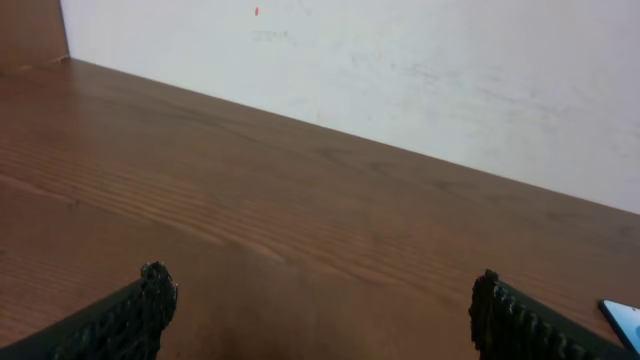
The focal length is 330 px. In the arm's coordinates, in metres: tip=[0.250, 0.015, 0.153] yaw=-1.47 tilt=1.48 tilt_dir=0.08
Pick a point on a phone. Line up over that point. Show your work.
Phone: at (621, 314)
Spot straight below the gripper: below the picture
Offset right in the picture: about 0.379 m
Offset up in the picture: about 0.164 m
Picture right, in the arm's axes = (cos(yaw), sin(yaw)) = (cos(-1.47), sin(-1.47)) = (0.101, -0.995)
Picture up, in the arm's axes = (-sin(yaw), cos(yaw)) = (0.995, 0.101)
Move = offset right * picture right + offset up * picture up = 0.379 * (0.101, -0.995) + 0.164 * (0.995, 0.101) = (0.201, -0.361) m
Goal = tip + move = (0.250, 0.015) + (0.201, -0.361) = (0.451, -0.346) m
Length of the move = sqrt(0.201^2 + (-0.361)^2) = 0.413 m
Already lined up (within 0.02 m)? 0.413 >= 0.02, so no
